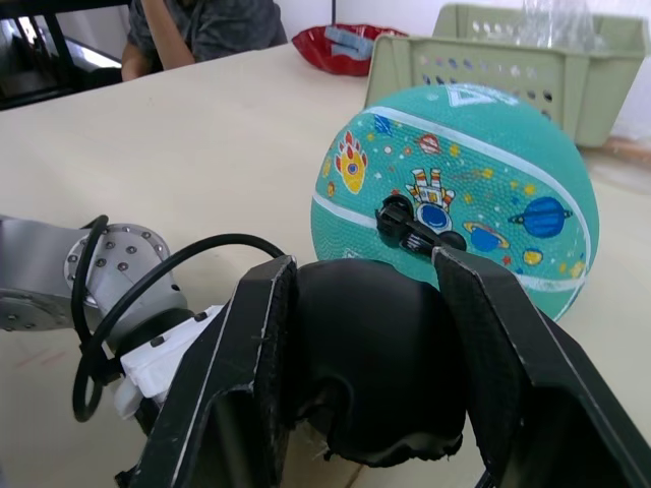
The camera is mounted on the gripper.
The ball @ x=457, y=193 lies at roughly 207 mm from the camera.
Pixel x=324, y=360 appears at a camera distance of 73 mm.
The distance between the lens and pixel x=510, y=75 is 464 mm.
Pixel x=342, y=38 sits 768 mm from the camera.
